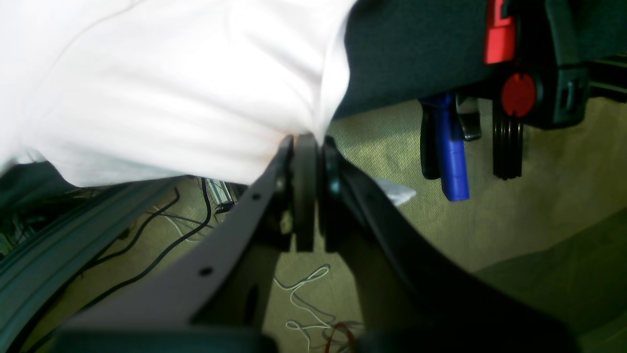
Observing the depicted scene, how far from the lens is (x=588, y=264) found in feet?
3.842

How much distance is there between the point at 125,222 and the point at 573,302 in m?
1.802

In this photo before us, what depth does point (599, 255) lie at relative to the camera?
3.805 feet

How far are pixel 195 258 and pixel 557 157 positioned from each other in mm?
1294

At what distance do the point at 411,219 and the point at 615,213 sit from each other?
2.831ft

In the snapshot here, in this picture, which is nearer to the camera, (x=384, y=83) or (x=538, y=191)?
(x=384, y=83)

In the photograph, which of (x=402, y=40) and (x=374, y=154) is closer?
(x=402, y=40)

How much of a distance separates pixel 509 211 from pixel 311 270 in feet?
2.686

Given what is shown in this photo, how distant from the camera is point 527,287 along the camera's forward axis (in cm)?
119.4

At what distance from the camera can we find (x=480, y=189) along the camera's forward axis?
100.2 centimetres

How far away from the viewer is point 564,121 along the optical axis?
0.124 meters

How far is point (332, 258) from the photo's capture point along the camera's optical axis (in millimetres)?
1098

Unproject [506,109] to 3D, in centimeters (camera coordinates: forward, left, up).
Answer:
(14.8, -10.7, 3.7)

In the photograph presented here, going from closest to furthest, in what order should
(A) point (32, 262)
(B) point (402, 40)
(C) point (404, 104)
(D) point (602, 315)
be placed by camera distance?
(B) point (402, 40) → (A) point (32, 262) → (C) point (404, 104) → (D) point (602, 315)

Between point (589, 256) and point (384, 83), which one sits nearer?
point (384, 83)

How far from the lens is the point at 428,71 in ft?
0.510

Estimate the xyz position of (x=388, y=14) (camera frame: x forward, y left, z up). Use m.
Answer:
(0.142, -0.040, 0.086)

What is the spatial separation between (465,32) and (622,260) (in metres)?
1.729

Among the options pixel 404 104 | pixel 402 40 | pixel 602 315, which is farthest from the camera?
pixel 602 315

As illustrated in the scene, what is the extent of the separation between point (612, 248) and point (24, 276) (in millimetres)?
1850

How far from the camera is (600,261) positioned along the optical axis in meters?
1.172

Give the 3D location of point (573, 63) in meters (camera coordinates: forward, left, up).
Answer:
(0.119, -0.117, 0.051)

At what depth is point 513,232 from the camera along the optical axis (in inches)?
42.76
